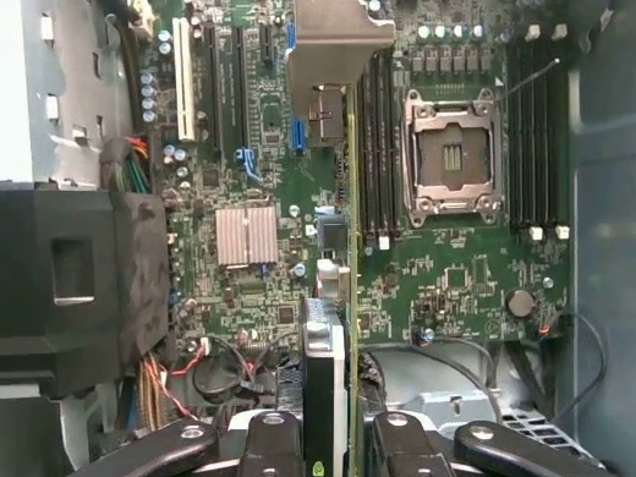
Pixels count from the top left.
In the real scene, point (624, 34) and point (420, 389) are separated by 28.8cm, point to point.
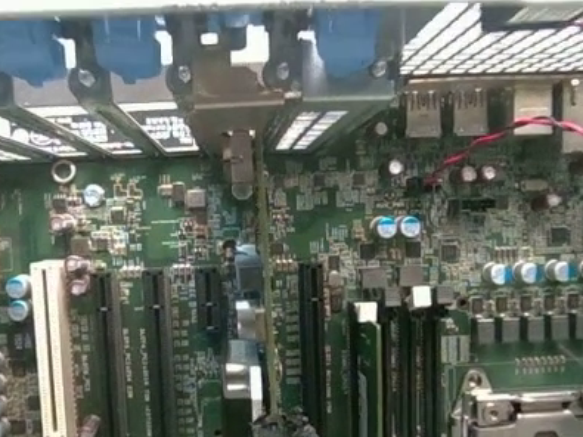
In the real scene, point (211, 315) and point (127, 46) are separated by 13.4cm, point to point.
